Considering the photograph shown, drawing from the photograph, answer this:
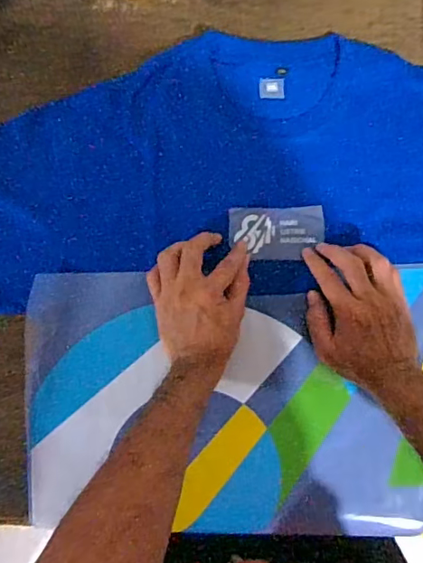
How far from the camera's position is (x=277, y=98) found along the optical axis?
22.76 inches

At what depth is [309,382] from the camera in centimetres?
55.4

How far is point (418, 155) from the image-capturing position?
1.888ft

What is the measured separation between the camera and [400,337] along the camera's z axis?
1.708 ft

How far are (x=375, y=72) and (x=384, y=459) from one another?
42.3 centimetres

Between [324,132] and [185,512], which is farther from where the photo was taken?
[324,132]

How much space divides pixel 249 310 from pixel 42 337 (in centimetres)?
22.3

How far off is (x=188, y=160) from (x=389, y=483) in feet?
1.341

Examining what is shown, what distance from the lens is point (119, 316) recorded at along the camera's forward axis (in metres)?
0.567

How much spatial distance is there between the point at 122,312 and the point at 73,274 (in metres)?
0.067

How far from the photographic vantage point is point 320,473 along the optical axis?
54.3 cm

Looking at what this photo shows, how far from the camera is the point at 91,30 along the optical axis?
0.594 metres

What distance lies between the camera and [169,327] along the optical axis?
52.3 centimetres

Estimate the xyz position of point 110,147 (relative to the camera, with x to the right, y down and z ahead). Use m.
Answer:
(-0.111, -0.147, 0.566)

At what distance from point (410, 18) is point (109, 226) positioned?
0.417 meters

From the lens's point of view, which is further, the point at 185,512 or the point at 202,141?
the point at 202,141

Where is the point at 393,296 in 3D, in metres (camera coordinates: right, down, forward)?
(0.185, 0.016, 0.519)

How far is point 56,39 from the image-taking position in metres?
0.593

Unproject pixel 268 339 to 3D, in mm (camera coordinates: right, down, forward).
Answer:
(63, 63, 558)

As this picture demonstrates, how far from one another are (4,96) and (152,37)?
0.181m
